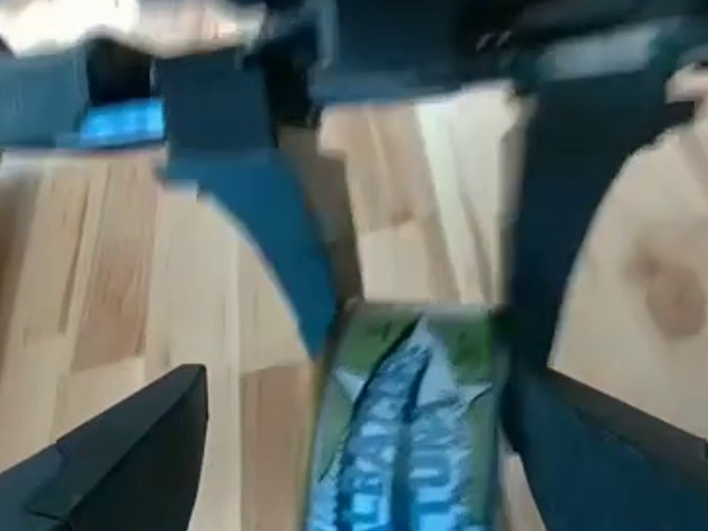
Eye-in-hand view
Between the point at (177,152) and the point at (106,364), the one that lies farther from the camera is the point at (106,364).
Comparing the point at (327,257) with the point at (121,502), the nearer to the camera is the point at (121,502).
Measured from the camera, the closer of the point at (485,209) and the point at (627,139) is the point at (627,139).
The camera depth at the point at (51,339) is 28.2 centimetres.
Straight-line distance, the point at (327,257) to the point at (627,139): 5.9 centimetres.
